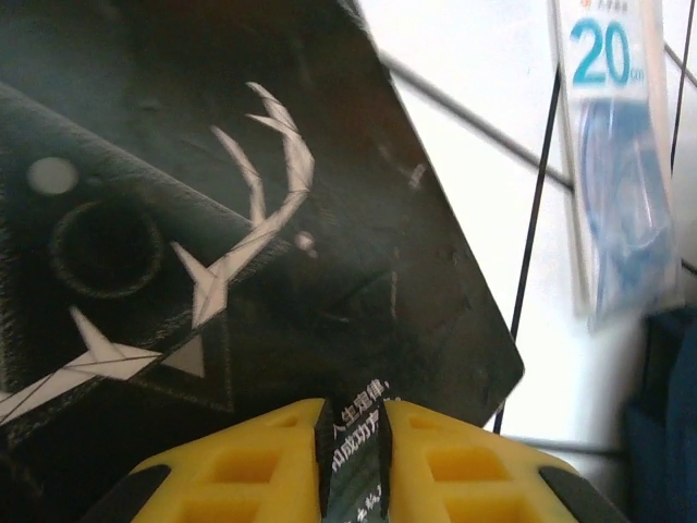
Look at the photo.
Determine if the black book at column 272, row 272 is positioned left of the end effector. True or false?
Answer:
True.
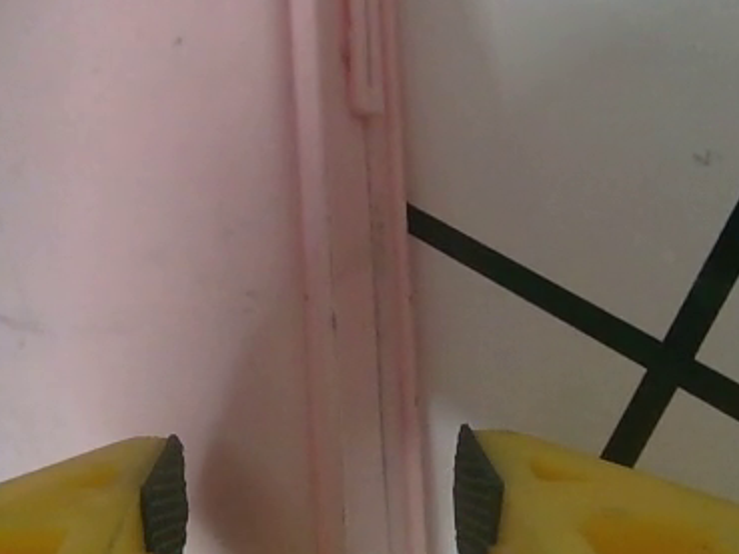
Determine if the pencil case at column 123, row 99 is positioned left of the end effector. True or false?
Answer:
True.
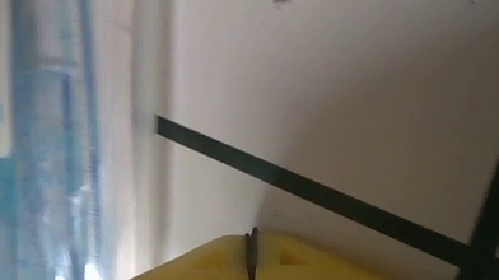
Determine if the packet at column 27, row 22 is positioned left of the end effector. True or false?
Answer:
True.
